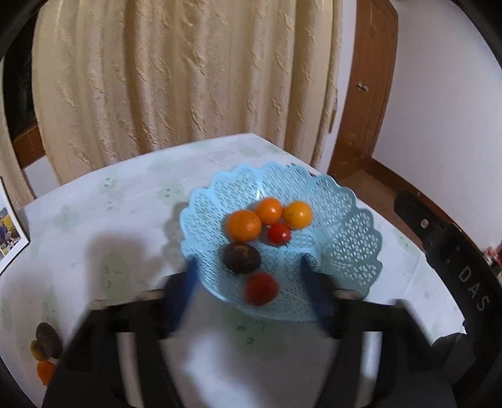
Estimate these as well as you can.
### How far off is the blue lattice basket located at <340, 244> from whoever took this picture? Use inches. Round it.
9 inches

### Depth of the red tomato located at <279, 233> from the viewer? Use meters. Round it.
0.21 meters

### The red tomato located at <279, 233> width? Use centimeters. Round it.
3 centimeters

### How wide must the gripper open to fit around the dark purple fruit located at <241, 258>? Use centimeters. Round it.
4 centimeters

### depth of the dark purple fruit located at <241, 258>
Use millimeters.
187 millimeters

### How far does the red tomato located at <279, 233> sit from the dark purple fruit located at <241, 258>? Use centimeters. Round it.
5 centimeters

